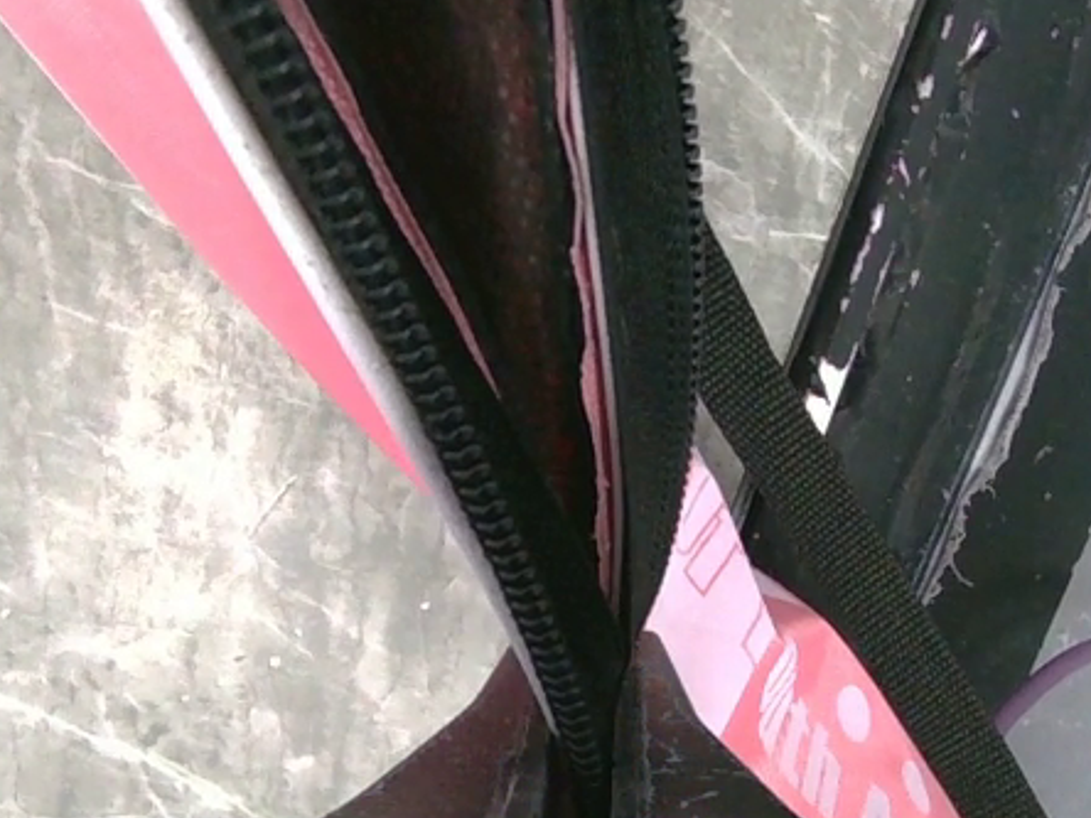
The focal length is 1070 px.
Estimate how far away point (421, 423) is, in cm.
8.8
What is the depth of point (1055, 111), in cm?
30.7
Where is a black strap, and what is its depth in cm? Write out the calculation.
Location: (856, 590)
Opposite edges: (807, 580), (881, 537)
Apparent size = sqrt((881 - 807)**2 + (580 - 537)**2) = 86 px
Physical size ~ 1.9 cm
Depth = focal length * physical size / apparent size = 1070 * 1.9 / 86 = 23.6 cm
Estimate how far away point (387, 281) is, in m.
0.082
